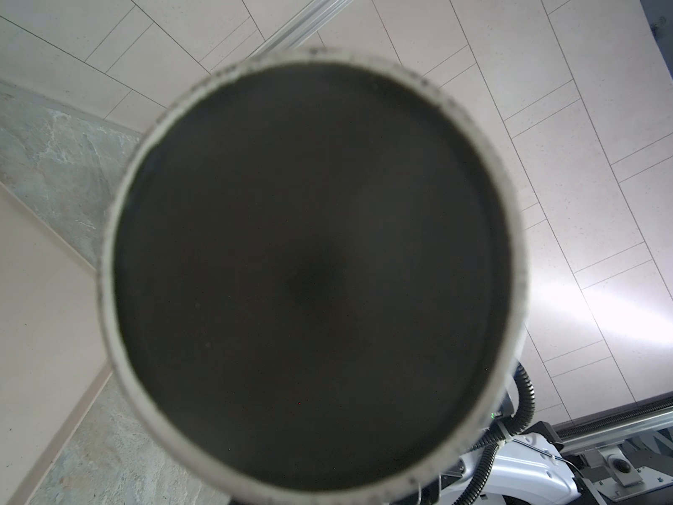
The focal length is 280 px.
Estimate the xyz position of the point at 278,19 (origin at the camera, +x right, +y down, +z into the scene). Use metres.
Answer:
(-0.125, -0.445, 0.596)

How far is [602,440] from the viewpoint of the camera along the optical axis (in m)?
0.659

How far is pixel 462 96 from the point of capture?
64.7 cm

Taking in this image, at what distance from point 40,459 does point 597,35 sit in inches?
39.94

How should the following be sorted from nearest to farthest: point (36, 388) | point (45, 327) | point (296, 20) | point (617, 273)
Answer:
1. point (36, 388)
2. point (45, 327)
3. point (296, 20)
4. point (617, 273)

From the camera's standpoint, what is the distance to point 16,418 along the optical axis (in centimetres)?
20.9

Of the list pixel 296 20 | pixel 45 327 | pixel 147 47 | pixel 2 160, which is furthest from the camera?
pixel 296 20

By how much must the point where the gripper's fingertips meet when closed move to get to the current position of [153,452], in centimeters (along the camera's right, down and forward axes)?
(-21.3, 17.4, 21.9)

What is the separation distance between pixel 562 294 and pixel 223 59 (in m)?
0.871

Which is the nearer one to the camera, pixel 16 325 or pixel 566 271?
pixel 16 325

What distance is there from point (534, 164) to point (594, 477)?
25.62 inches

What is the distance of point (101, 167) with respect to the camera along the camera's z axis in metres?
0.442

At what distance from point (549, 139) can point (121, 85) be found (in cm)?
84.6

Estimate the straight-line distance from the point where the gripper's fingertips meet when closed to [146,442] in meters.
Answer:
0.348

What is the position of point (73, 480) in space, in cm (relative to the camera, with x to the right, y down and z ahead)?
(-25.2, 20.3, 22.7)

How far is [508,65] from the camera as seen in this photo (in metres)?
0.636

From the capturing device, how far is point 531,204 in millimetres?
664

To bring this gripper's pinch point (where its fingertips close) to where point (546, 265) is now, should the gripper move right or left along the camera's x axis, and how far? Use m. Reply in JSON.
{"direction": "right", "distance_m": 0.461}

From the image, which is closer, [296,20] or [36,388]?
[36,388]

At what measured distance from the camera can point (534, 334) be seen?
0.689m

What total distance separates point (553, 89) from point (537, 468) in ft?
2.101

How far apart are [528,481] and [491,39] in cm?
70.4

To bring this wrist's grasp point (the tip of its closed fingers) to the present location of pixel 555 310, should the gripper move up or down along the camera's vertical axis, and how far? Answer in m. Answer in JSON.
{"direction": "down", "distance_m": 0.066}

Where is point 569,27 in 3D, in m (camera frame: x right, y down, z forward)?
(0.432, -0.394, 0.623)

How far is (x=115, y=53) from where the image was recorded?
0.440 metres

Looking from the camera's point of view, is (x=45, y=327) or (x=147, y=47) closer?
(x=45, y=327)

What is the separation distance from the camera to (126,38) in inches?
16.98
